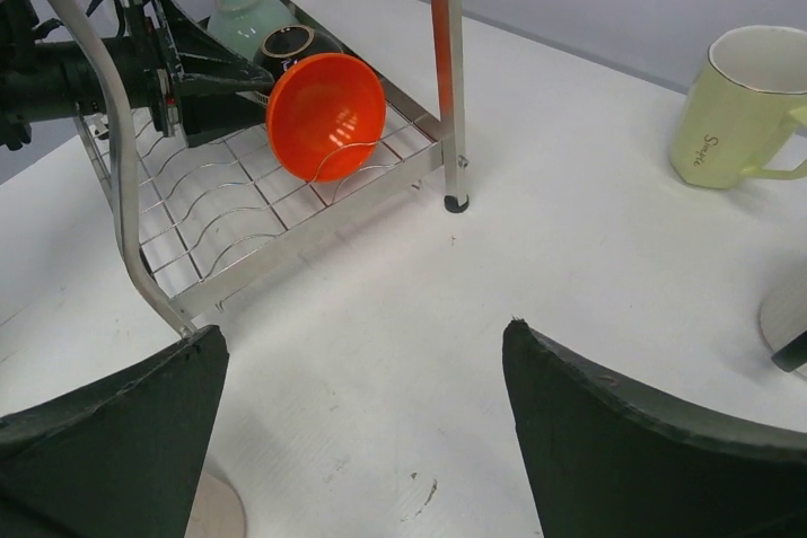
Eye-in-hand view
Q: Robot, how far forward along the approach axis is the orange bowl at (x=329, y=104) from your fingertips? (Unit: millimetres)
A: That'd be 316 millimetres.
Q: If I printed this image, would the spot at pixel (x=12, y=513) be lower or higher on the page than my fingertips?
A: The spot at pixel (x=12, y=513) is lower in the image.
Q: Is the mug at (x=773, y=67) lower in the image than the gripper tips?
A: No.
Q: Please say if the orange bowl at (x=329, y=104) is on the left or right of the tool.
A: For the orange bowl at (x=329, y=104), it's left.
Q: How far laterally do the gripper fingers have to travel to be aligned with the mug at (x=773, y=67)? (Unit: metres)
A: Maybe 0.315 metres to the right.
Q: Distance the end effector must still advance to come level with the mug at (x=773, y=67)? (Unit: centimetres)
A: 28.0 centimetres in the pointing direction.
